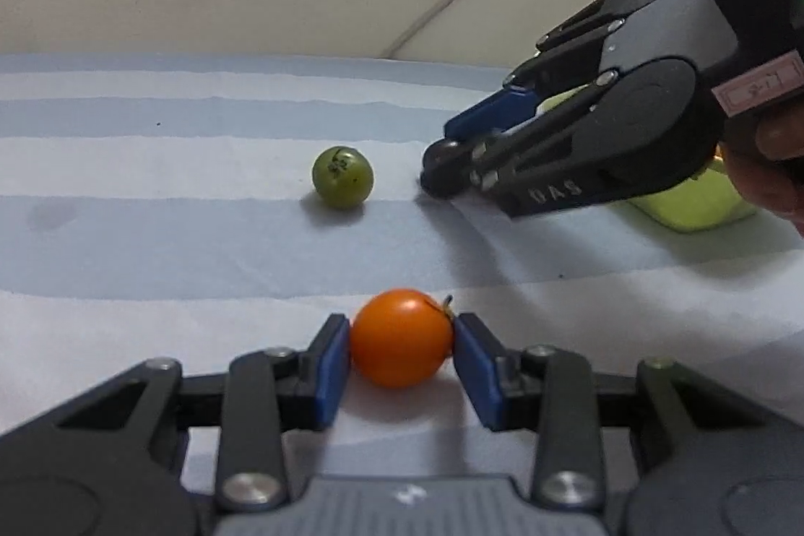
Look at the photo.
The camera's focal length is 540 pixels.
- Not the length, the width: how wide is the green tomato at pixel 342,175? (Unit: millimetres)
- 26 mm wide.
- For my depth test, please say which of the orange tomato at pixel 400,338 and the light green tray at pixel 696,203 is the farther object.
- The farther one is the light green tray.
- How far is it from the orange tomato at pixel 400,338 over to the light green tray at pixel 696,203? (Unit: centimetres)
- My estimate is 20.5 cm.
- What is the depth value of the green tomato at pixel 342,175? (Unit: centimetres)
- 22.2 cm from the camera.
